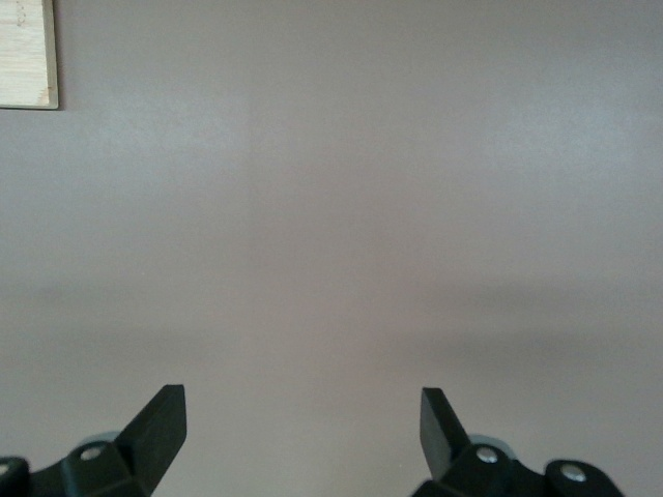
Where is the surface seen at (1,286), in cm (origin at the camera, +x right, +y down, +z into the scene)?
(-44.0, 4.8, 52.5)

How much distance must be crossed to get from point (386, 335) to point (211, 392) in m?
0.250

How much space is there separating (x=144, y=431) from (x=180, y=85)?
46.4cm

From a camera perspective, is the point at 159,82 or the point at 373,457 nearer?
the point at 159,82

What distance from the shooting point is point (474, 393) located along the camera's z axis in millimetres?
535

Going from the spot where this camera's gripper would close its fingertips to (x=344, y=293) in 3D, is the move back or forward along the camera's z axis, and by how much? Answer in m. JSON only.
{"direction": "forward", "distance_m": 0.355}

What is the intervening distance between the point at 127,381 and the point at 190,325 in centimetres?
12.1

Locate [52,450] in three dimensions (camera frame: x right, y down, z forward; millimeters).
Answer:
(-397, 283, 560)

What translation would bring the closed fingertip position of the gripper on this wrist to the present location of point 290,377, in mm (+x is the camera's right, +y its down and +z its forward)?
(-48, 111, 373)

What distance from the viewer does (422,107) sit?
0.482 meters

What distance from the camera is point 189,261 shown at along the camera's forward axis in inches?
20.32

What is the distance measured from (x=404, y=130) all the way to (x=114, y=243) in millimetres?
395

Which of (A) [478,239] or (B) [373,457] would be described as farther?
(B) [373,457]

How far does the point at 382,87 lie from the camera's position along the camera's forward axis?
0.480 m

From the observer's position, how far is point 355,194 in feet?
1.639

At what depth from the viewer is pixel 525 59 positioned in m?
0.472

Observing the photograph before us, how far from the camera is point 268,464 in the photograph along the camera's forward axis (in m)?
0.557

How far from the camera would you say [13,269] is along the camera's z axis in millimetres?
522

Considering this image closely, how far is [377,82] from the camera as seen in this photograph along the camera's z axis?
0.479 meters

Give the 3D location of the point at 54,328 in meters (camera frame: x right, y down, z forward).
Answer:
(-0.376, 0.106, 0.533)

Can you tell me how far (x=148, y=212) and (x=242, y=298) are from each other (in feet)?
0.531

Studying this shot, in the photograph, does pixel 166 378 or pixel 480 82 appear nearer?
pixel 480 82

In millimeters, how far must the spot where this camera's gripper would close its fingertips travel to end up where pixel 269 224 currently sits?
362

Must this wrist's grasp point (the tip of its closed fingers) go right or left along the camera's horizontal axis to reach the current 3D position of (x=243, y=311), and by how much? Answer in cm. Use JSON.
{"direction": "left", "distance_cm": 10.7}

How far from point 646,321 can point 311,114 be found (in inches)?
19.92
